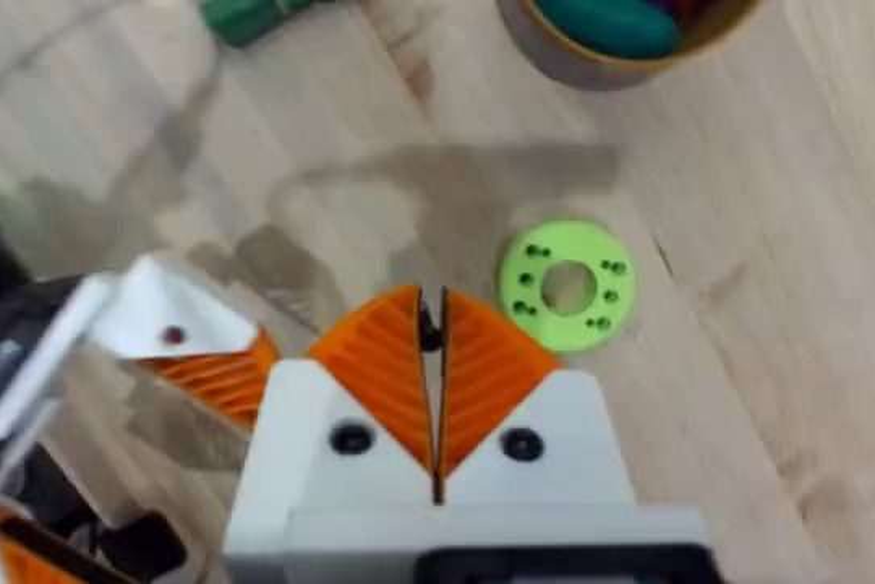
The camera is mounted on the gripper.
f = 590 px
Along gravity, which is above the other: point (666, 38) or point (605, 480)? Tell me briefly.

Point (605, 480) is higher.

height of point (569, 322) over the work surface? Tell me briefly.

It's 2 cm up.

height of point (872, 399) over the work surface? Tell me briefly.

It's 0 cm up.

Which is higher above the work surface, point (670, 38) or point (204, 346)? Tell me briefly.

Point (204, 346) is higher.

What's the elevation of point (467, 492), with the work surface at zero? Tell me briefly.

It's 31 cm up.

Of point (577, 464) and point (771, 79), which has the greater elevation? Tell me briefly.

Point (577, 464) is higher.

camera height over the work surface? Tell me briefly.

The camera is at 40 cm.

